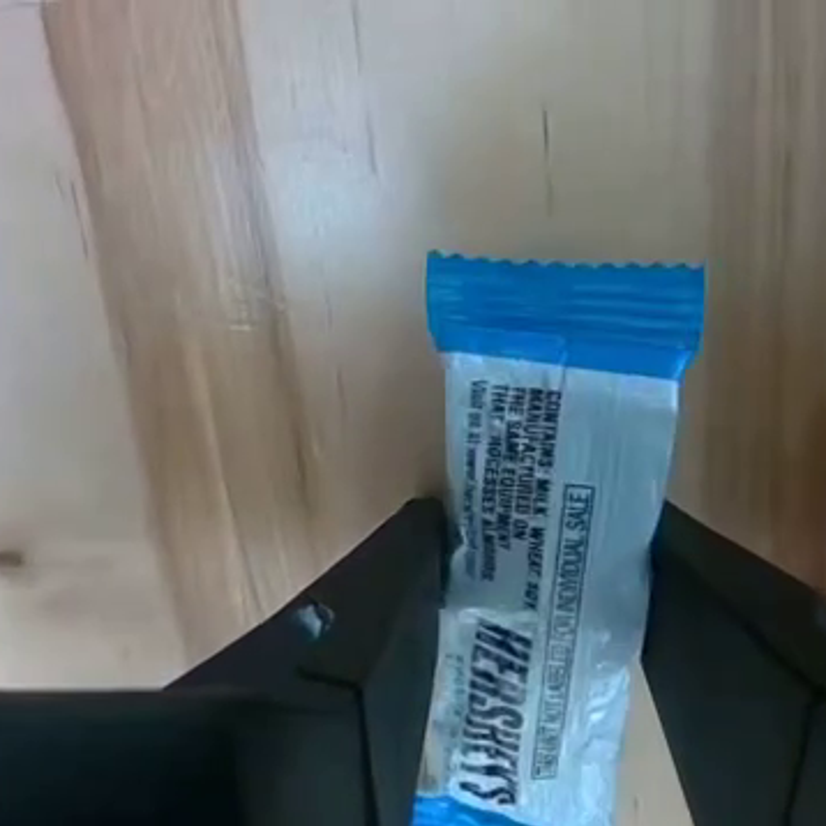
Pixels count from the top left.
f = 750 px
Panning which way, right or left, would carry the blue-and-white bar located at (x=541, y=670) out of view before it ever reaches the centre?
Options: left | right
left
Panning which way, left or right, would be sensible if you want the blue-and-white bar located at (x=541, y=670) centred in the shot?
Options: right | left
right
